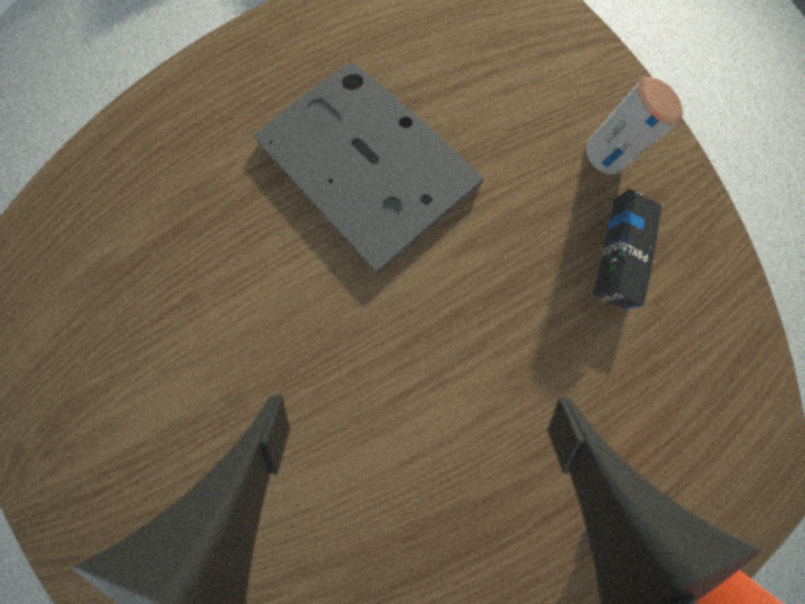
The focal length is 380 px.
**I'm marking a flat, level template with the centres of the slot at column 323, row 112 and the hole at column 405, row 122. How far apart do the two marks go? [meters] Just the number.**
0.091

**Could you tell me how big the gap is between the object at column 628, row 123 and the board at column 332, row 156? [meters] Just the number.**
0.138

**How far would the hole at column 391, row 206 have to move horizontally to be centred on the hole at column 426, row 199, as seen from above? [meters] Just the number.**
0.034

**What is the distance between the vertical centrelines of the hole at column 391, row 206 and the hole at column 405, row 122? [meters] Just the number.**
0.098

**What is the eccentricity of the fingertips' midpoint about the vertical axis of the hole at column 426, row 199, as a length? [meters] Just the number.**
0.162

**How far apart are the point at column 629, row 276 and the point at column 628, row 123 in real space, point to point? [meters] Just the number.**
0.152

